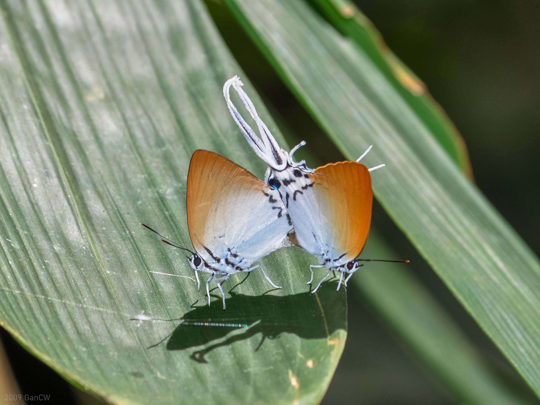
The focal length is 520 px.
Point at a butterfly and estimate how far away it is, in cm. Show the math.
Pixel: (315, 196)
Opposite edges: (226, 82), (361, 265)
Size in the image = √((361 − 226)² + (265 − 82)²) = 227 px
Real size ≈ 4.2 cm
Depth = focal length × real size / size in the image = 520 × 4.2 / 227 = 9.6 cm
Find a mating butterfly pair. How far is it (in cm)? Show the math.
Pixel: (273, 207)
Opposite edges: (147, 227), (370, 215)
Size in the image = √((370 − 147)² + (227 − 215)²) = 223 px
Real size ≈ 4.2 cm
Depth = focal length × real size / size in the image = 520 × 4.2 / 223 = 9.8 cm
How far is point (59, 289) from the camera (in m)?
0.079
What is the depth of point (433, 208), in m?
0.114
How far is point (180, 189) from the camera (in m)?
0.101
